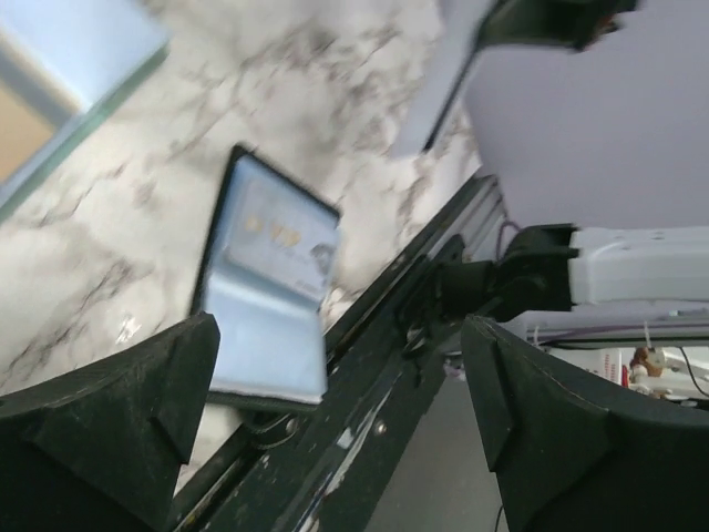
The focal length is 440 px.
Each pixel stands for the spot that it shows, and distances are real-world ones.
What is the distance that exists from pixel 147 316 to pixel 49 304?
45 mm

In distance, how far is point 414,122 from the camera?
8.43 inches

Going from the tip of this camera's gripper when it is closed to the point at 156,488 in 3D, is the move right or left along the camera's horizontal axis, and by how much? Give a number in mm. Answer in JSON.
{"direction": "left", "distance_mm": 44}

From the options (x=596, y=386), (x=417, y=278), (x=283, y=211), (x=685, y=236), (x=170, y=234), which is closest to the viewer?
(x=596, y=386)

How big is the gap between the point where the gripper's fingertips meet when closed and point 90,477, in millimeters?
83

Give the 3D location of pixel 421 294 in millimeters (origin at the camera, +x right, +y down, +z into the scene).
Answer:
(65, 24, 450)

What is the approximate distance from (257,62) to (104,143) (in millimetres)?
136

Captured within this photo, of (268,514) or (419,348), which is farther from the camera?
(419,348)

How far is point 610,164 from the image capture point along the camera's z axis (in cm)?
62.0

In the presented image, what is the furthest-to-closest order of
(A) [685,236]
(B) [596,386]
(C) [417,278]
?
(C) [417,278]
(A) [685,236]
(B) [596,386]

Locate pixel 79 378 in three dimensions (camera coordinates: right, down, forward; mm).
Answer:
(-59, 23, 91)

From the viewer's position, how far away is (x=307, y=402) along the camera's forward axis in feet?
0.92

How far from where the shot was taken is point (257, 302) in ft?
0.88

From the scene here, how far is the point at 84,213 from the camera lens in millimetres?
200

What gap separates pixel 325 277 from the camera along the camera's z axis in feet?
1.04

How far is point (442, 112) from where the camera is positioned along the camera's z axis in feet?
0.70

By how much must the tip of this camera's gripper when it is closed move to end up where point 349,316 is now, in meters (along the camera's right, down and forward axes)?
(-0.001, 0.019, 0.214)

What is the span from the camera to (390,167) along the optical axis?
17.36 inches

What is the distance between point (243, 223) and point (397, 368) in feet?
0.71

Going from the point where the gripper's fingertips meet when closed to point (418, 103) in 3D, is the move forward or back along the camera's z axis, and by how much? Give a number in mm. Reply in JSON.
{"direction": "forward", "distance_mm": 60}

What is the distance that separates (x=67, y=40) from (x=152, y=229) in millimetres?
91

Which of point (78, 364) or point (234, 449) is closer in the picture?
point (78, 364)

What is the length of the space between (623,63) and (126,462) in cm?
68.3

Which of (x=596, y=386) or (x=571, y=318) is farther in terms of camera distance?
(x=571, y=318)

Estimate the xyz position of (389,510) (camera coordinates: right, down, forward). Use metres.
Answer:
(0.027, 0.206, 0.372)

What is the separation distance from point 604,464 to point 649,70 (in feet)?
2.13

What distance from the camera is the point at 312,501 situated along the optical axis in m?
0.30
